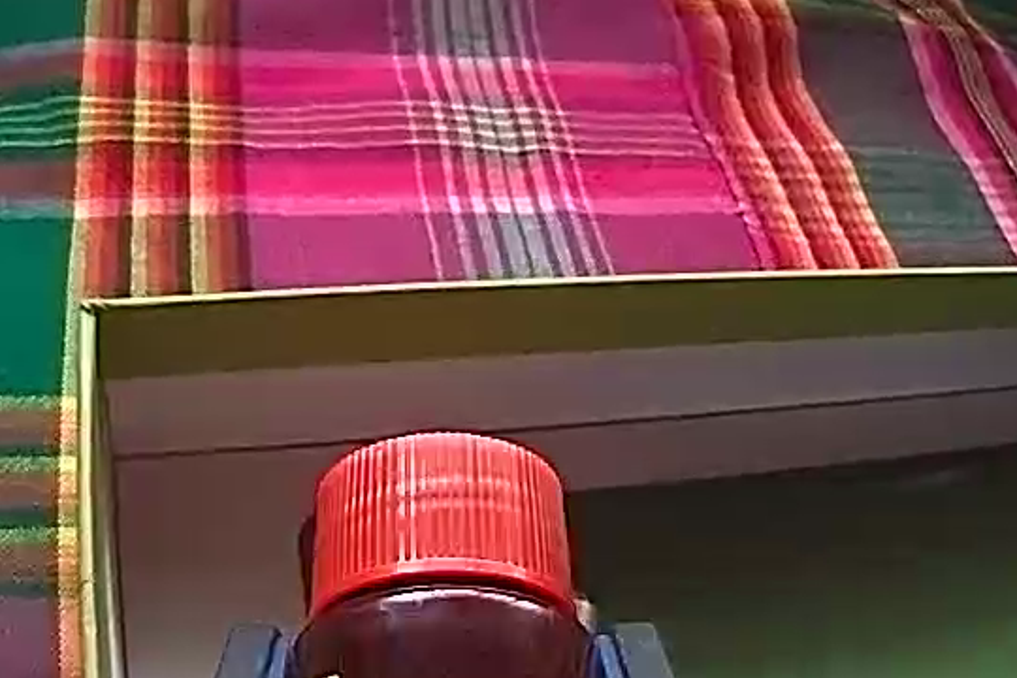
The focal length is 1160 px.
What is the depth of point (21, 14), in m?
0.219
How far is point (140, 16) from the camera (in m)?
0.222
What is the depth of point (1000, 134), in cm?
26.1
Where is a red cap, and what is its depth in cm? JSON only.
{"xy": [419, 505], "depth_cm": 11.4}
